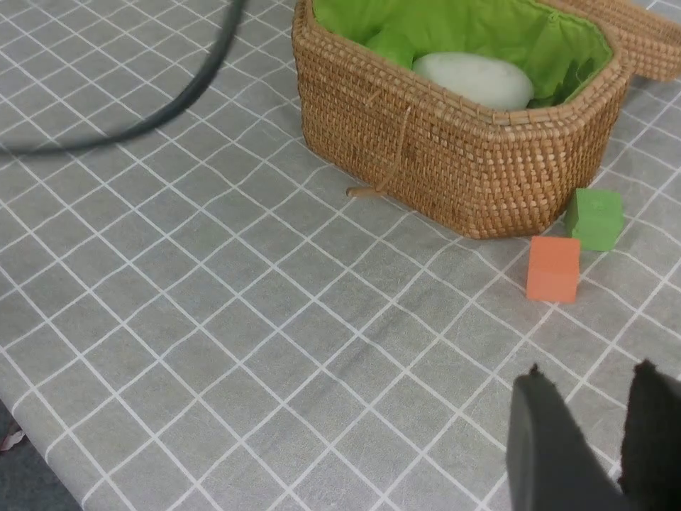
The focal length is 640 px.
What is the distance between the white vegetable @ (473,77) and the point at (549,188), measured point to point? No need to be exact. about 5 inches
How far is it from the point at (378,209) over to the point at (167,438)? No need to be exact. about 10 inches
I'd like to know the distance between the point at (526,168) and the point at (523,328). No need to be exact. about 5 inches
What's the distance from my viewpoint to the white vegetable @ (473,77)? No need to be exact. about 22 inches
